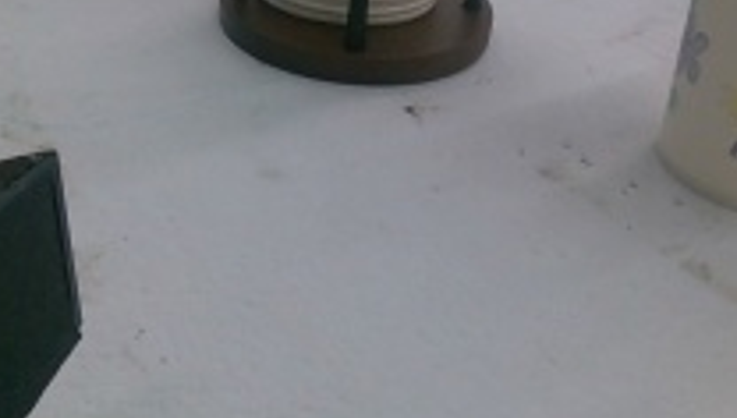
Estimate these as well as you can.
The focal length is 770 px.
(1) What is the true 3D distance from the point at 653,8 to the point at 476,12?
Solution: 0.112 metres
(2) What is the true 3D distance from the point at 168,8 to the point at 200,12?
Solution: 0.012 metres
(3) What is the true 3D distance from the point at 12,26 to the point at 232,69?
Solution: 0.083 metres
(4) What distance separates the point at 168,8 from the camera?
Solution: 0.300 metres
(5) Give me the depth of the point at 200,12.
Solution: 0.302 metres
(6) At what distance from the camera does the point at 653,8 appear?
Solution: 0.362 metres
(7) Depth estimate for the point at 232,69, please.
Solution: 0.267 metres
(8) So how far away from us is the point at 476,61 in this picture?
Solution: 0.292 metres
